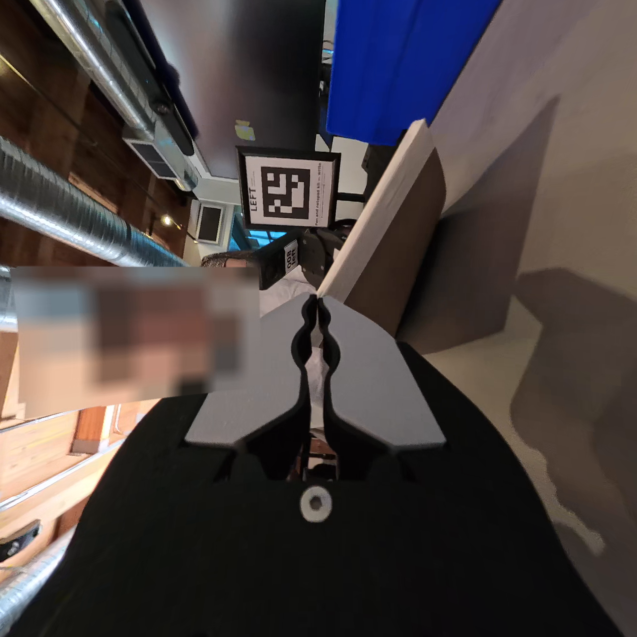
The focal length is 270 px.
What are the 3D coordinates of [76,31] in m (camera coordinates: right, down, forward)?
(-1.771, -2.102, 1.956)

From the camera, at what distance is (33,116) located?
232.6 cm

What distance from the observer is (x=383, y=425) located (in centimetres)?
6.7

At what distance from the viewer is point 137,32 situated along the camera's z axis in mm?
1403

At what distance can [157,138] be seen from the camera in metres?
2.90

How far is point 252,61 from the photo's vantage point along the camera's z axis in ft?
4.79

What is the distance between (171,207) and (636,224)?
5419mm

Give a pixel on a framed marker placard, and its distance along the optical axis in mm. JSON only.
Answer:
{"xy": [287, 188], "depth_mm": 848}

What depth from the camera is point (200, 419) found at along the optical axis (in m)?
0.07

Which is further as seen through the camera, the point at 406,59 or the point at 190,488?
the point at 406,59

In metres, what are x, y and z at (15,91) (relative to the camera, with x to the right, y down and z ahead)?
(-2.479, -1.858, 2.184)

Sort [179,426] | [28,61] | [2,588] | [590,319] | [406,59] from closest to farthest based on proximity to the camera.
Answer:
[179,426] < [590,319] < [406,59] < [2,588] < [28,61]

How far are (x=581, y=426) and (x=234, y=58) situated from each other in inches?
81.35

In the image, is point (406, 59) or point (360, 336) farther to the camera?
point (406, 59)

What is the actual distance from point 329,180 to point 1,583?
3730 mm

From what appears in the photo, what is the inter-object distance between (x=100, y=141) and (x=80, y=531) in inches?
170.12

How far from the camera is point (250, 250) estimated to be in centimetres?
32.4

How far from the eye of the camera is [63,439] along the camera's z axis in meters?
3.19
